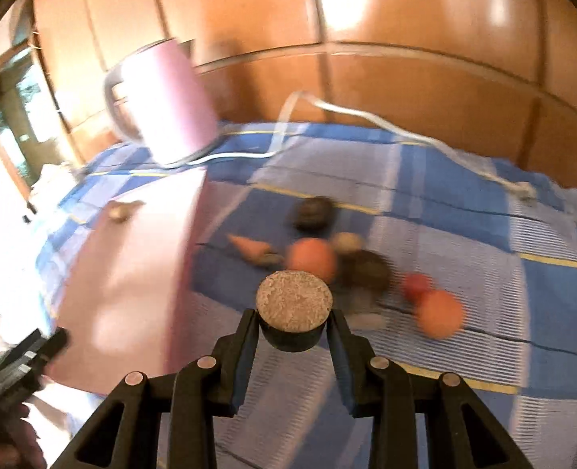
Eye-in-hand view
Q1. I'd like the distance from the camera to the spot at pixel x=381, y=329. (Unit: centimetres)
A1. 17.0

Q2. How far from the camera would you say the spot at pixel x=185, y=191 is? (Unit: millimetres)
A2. 334

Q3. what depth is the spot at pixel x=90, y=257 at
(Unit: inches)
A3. 10.4

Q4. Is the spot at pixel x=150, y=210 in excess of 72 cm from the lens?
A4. No.

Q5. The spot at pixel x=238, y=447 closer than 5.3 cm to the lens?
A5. No.

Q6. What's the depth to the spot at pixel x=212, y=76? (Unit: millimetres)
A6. 459

